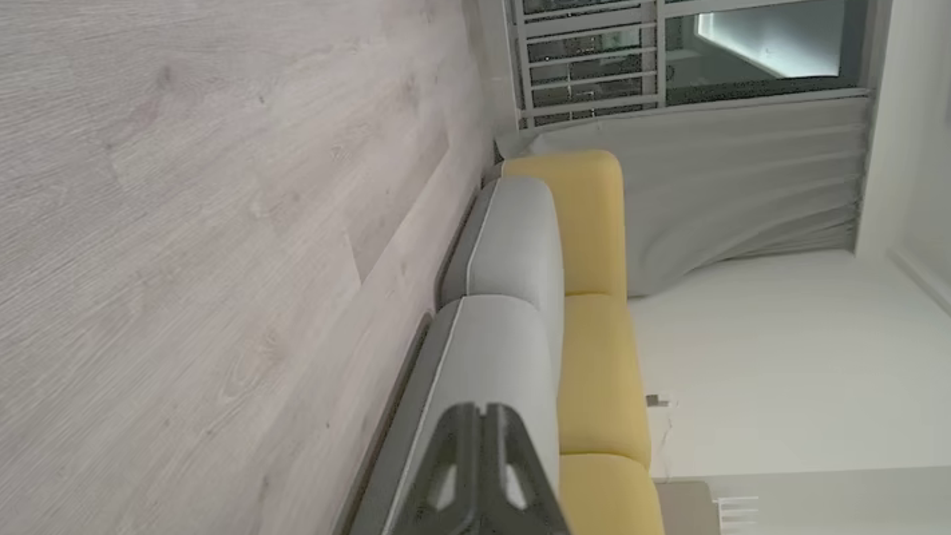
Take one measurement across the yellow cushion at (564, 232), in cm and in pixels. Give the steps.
Physical span ≈ 67.3 cm
Opposite edges: (561, 153), (568, 294)
Span in the image = √((568 − 561)² + (294 − 153)²) = 141 px
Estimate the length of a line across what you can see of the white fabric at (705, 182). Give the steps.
Physical span ≈ 91.7 cm
Opposite edges: (695, 106), (716, 261)
Span in the image = √((716 − 695)² + (261 − 106)²) = 156 px
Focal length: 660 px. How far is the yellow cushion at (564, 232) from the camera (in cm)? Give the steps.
Distance from the camera = focal length × physical span / span in the image = 660 × 67.3 / 141 = 315.0 cm
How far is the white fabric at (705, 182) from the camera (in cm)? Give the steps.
Distance from the camera = focal length × physical span / span in the image = 660 × 91.7 / 156 = 388.0 cm
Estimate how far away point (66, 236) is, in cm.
63.6
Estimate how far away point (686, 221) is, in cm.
390.8
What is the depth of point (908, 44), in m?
3.499
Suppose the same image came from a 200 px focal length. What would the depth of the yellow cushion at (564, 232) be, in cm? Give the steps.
Distance from the camera = focal length × physical span / span in the image = 200 × 67.3 / 141 = 95.5 cm
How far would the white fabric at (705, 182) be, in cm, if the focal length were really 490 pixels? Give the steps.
Distance from the camera = focal length × physical span / span in the image = 490 × 91.7 / 156 = 288.0 cm
